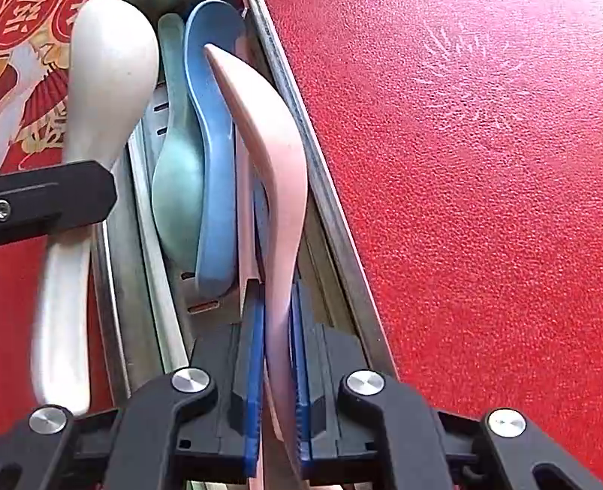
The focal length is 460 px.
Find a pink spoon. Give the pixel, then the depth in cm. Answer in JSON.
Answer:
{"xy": [271, 155], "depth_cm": 11.2}

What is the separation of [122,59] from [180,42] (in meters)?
0.116

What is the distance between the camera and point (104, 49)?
0.422 ft

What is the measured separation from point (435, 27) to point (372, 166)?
0.096m

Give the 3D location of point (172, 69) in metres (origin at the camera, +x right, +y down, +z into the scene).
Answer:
(-0.071, -0.095, 0.233)

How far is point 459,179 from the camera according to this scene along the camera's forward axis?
202 millimetres

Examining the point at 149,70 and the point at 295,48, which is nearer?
the point at 149,70

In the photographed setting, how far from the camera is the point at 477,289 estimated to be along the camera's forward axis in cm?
18.7

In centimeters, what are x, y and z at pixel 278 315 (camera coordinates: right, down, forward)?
(-0.5, 1.8, 11.4)

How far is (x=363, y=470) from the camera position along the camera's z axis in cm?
7.4

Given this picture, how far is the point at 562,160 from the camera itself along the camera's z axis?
0.197 metres

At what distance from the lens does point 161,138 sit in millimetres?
230

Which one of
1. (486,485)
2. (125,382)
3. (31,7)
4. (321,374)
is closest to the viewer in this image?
(486,485)

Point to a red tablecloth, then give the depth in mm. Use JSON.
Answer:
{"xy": [579, 163], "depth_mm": 196}

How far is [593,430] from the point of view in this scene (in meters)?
0.159

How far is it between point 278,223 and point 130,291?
93 mm

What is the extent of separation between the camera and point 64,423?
6.8 cm

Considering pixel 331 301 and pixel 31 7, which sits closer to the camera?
pixel 331 301
